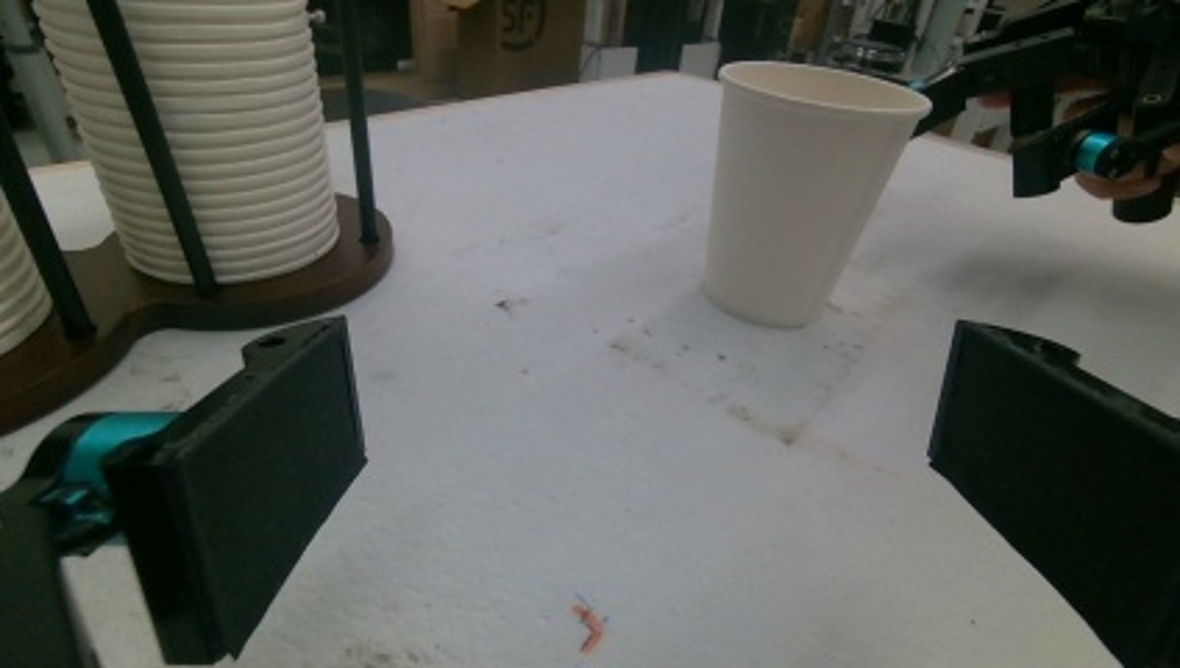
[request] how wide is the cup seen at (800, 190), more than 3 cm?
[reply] yes
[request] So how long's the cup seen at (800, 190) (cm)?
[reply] roughly 11 cm
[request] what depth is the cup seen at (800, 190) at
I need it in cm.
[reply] roughly 21 cm
